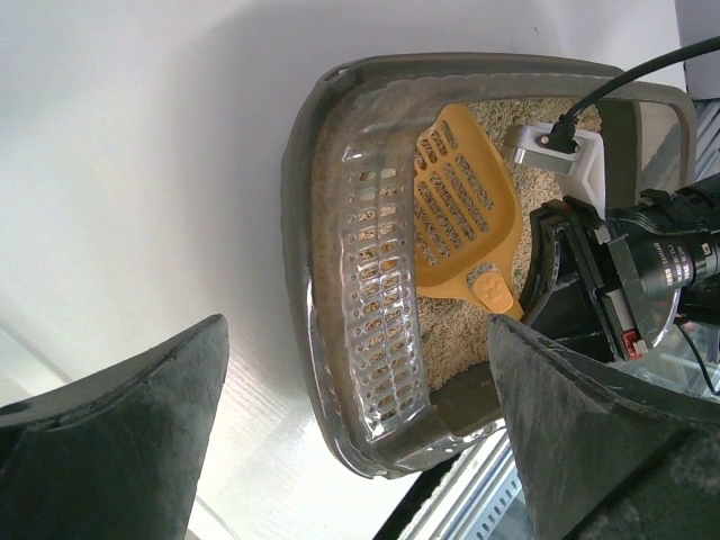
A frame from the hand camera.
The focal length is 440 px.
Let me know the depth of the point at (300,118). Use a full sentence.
From where the picture was taken, the point at (300,118) is about 20.9 cm away.
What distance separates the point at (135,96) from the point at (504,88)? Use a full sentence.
The vector from the point at (135,96) to the point at (504,88) has a length of 20.3 cm.
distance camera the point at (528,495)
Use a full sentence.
From the viewpoint of this photo, the point at (528,495) is 11.5 cm away.
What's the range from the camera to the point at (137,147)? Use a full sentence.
Seen from the camera, the point at (137,147) lies at a depth of 22.5 cm.
